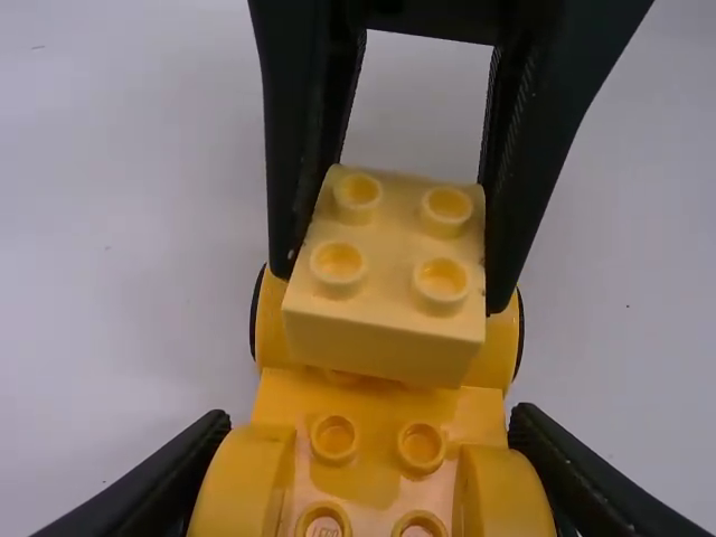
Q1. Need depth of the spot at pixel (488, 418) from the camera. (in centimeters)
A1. around 8.7 cm

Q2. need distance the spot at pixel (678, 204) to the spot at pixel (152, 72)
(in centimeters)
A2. around 23.8 cm

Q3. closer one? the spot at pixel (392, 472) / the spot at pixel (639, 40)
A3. the spot at pixel (392, 472)

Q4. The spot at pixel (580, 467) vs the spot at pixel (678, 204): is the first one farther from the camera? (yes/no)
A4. no

